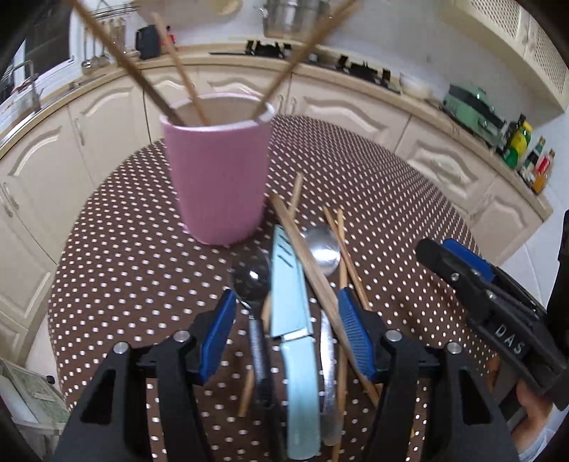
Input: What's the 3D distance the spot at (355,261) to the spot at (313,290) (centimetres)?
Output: Close to 5.5 cm.
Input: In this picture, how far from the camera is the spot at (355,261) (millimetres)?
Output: Around 199 mm.
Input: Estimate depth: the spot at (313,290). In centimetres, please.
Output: About 17.2 cm.
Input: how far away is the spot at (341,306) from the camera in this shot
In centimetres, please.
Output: It's roughly 11.4 cm from the lens.
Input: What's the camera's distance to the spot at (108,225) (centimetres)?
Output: 17.4 cm or so.
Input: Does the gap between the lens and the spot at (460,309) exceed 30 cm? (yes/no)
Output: No.
